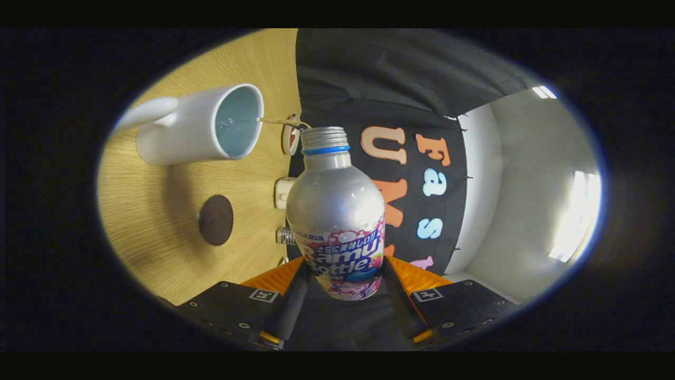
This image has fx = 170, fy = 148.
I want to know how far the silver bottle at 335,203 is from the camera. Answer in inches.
3.5 inches.
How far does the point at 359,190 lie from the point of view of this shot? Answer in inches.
3.8 inches.
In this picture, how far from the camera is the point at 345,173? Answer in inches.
3.8 inches.
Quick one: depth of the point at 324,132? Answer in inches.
3.6 inches.
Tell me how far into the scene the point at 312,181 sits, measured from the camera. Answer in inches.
3.8 inches.
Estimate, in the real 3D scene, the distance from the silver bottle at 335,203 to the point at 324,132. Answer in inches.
1.8 inches.
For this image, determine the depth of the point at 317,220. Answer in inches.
3.6 inches.
